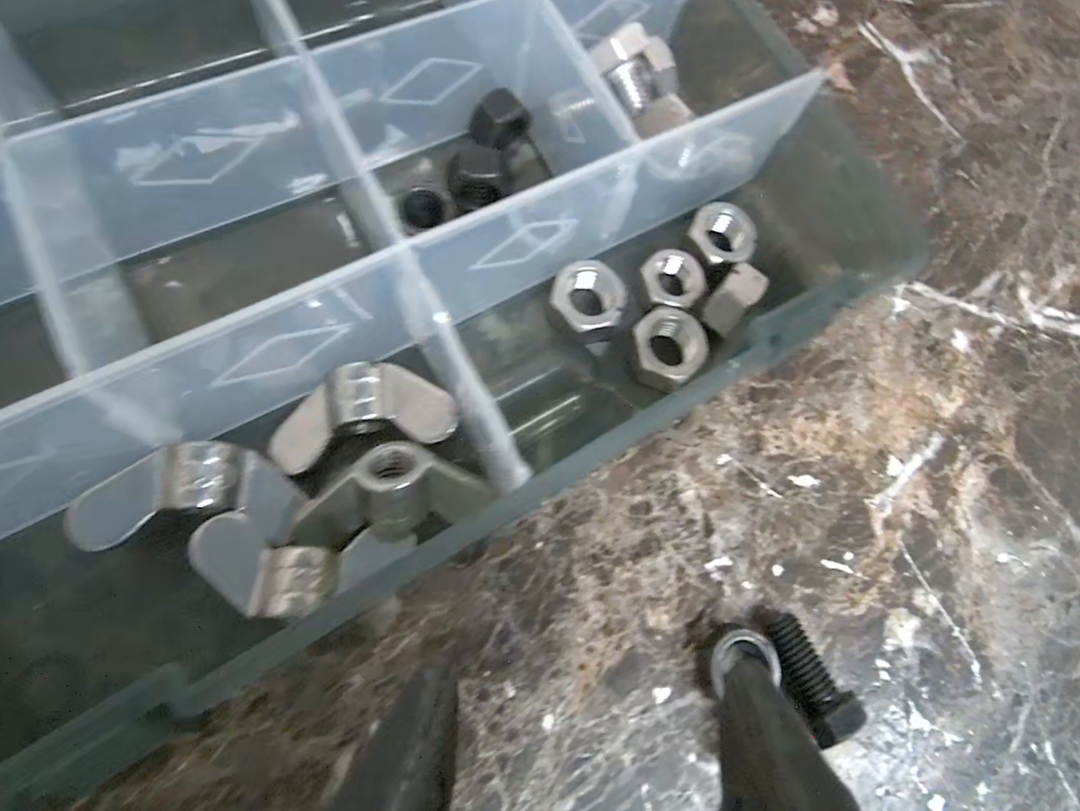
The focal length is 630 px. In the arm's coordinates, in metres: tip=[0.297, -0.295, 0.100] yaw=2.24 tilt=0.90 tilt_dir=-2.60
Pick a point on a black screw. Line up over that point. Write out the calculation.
Black screw: pixel (818, 684)
Spot straight below the gripper: (531, 676)
Error right in the image ≈ 0.081 m
Error up in the image ≈ -0.003 m
Image right, in the arm's axes = (cos(yaw), sin(yaw)) = (cos(2.24), sin(2.24)) = (-0.620, 0.784)
Image up, in the arm's axes = (-sin(yaw), cos(yaw)) = (-0.784, -0.620)
Move = error right × image right + error up × image up = 0.081 × (-0.620, 0.784) + (-0.003) × (-0.784, -0.620) = (-0.048, 0.065) m
Target = tip + move = (0.297, -0.295) + (-0.048, 0.065) = (0.249, -0.230) m
Length of the move = √((-0.048)² + 0.065²) = 0.081 m
Lined up to begin with (within 0.02 m)? 0.081 ≥ 0.02, so no
